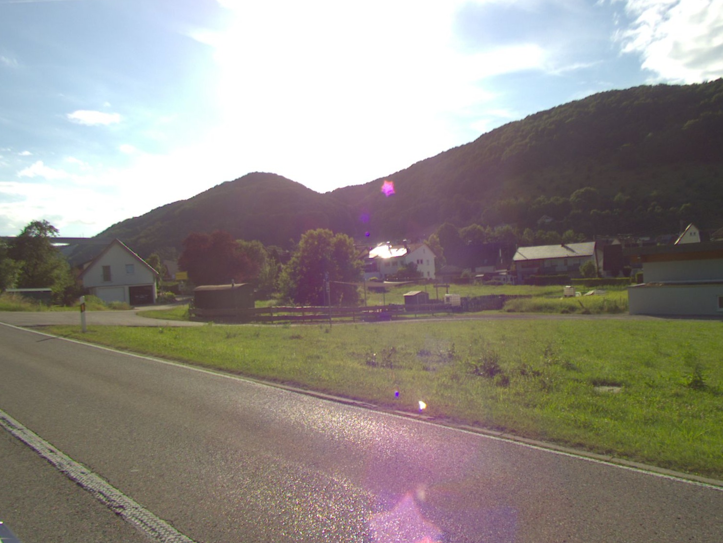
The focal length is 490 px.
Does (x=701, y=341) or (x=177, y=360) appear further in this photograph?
(x=701, y=341)

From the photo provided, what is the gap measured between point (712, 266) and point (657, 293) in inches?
161

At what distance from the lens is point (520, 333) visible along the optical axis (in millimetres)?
19605

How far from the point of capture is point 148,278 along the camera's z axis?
66163 mm

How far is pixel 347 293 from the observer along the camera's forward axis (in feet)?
178

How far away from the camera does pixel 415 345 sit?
47.6 ft

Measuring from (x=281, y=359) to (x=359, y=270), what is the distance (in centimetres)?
4369

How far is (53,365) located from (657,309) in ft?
116

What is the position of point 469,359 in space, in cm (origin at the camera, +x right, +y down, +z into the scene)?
(245, 194, 1096)

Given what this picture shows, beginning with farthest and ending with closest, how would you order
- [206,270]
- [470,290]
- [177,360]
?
[470,290] > [206,270] > [177,360]

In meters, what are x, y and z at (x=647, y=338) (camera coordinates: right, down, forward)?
(10.24, 2.33, 17.19)

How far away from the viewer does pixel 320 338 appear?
1714 centimetres

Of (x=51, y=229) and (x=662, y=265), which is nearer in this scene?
(x=662, y=265)

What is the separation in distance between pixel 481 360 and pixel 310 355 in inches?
164

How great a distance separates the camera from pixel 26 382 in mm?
7513

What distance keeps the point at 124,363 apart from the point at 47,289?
49.9 meters

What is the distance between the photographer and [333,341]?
16.4m

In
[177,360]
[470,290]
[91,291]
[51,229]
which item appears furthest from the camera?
[470,290]

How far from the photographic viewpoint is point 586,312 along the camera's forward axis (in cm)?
3625

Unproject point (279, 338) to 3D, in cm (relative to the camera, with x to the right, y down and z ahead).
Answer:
(-293, 232, 1742)

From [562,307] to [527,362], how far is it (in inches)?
1258

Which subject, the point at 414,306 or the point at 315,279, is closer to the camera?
the point at 414,306

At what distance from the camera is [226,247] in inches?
2764
